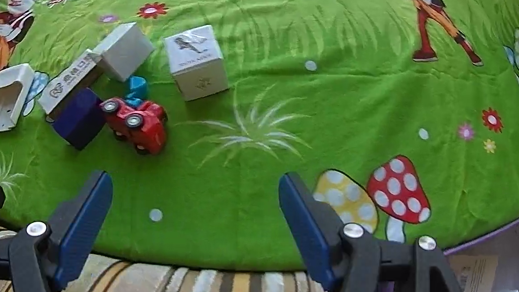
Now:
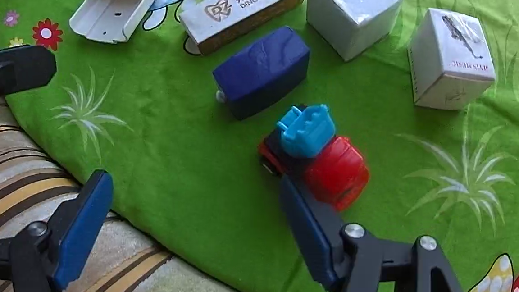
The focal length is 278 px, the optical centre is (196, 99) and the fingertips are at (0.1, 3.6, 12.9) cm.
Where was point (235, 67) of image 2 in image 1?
[62, 121]
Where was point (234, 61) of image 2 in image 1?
[61, 118]
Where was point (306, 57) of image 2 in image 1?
[97, 102]
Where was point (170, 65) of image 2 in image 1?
[41, 132]
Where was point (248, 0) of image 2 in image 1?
[71, 79]
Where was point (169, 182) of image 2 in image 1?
[52, 199]
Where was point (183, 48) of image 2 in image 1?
[45, 120]
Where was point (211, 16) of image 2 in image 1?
[53, 96]
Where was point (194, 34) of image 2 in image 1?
[46, 109]
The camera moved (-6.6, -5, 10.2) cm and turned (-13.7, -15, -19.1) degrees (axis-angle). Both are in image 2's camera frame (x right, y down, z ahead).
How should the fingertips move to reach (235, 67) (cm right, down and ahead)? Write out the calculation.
Same point in image 1: (62, 121)
Lens distortion: too large to triangulate
Depth by eye ≈ 13.6 cm
Right of the camera = (x - centre x) · depth / focal length = (235 - 196) · 13.6 / 278 = 1.9 cm
Down from the camera = (y - centre y) · depth / focal length = (67 - 99) · 13.6 / 278 = -1.6 cm
From the fingertips = (right, down, depth) - fingertips = (1.9, -1.6, 13.6) - (0.1, 3.6, 12.9) = (1.8, -5.2, 0.7) cm
Between the fingers? no
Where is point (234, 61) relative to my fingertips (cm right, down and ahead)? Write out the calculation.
Same point in image 1: (61, 118)
Lens distortion: too large to triangulate
Depth by eye ≈ 13.7 cm
Right of the camera = (x - centre x) · depth / focal length = (234 - 196) · 13.7 / 278 = 1.9 cm
Down from the camera = (y - centre y) · depth / focal length = (61 - 99) · 13.7 / 278 = -1.9 cm
From the fingertips = (right, down, depth) - fingertips = (1.9, -1.9, 13.7) - (0.1, 3.6, 12.9) = (1.8, -5.5, 0.8) cm
Between the fingers? no
